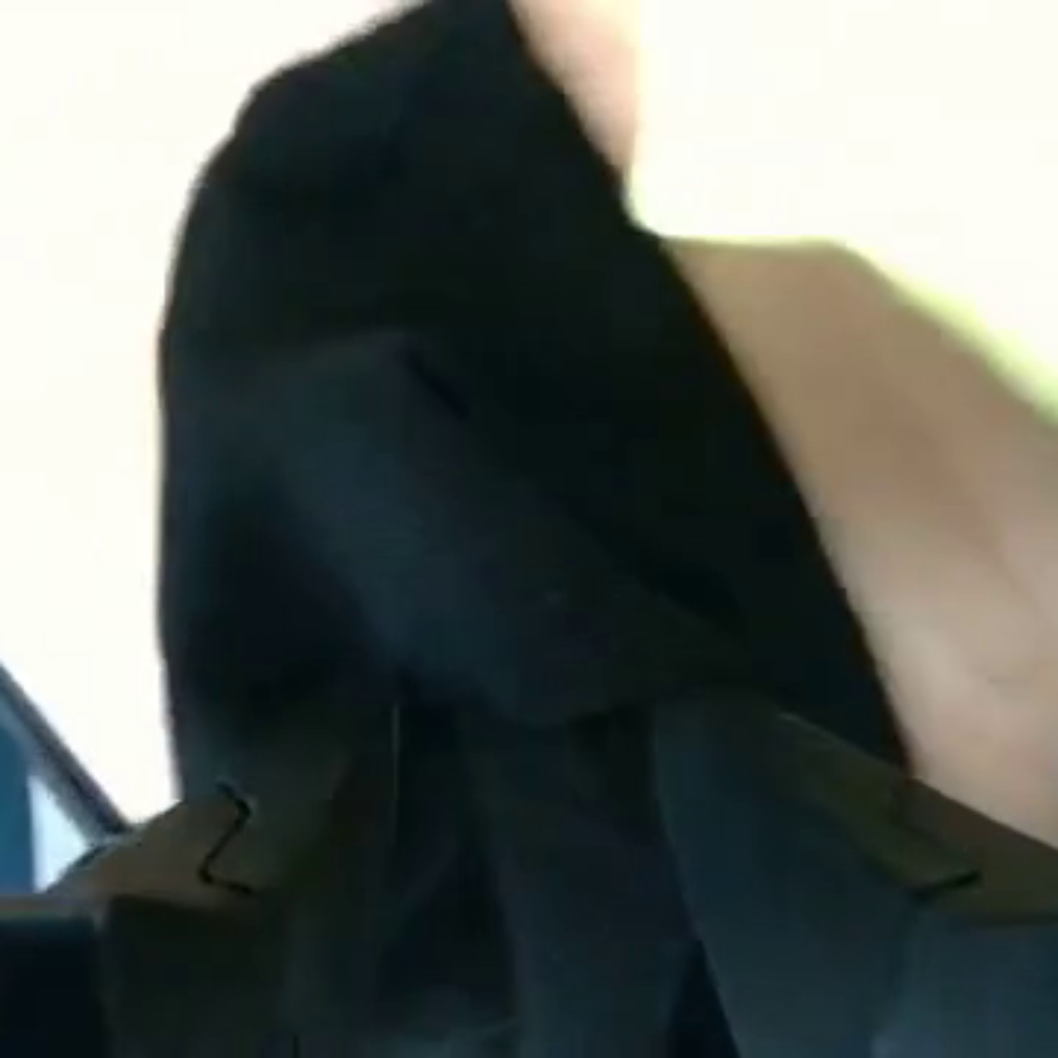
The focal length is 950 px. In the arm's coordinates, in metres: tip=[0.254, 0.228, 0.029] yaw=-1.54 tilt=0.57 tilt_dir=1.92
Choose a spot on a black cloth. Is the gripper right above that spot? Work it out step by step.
Black cloth: pixel (512, 794)
Where the gripper would land: (516, 696)
Error right in the picture ≈ 0.003 m
Error up in the picture ≈ -0.010 m
Picture right, in the arm's axes = (cos(yaw), sin(yaw)) = (cos(-1.54), sin(-1.54)) = (0.031, -1.000)
Picture up, in the arm's axes = (-sin(yaw), cos(yaw)) = (1.000, 0.031)
Move = error right × picture right + error up × picture up = 0.003 × (0.031, -1.000) + (-0.010) × (1.000, 0.031) = (-0.010, -0.003) m
Goal = tip + move = (0.254, 0.228) + (-0.010, -0.003) = (0.244, 0.225) m
Distance to move = √((-0.010)² + (-0.003)²) = 0.010 m
Lined up (within 0.02 m)? 0.010 < 0.02, so yes
